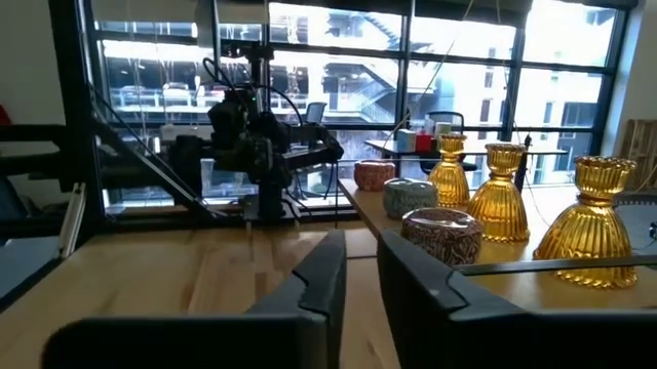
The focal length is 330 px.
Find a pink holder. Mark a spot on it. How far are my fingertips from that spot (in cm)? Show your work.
Where the fingertips would meet: pixel (366, 242), depth ~ 10.9 cm
Pink holder: pixel (375, 170), depth ~ 49.0 cm
Forward = object depth - fingertip depth = 49.0 - 10.9 = 38.1 cm
Right of the fingertips ~ 4.9 cm
Down from the fingertips ~ -4.1 cm
Total distance = sqrt(forward**2 + right**2 + down**2) = sqrt(38.1**2 + 4.9**2 + (-4.1)**2) = 38.6 cm
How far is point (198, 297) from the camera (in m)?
0.47
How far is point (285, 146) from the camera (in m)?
0.75
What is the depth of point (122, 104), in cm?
315.4
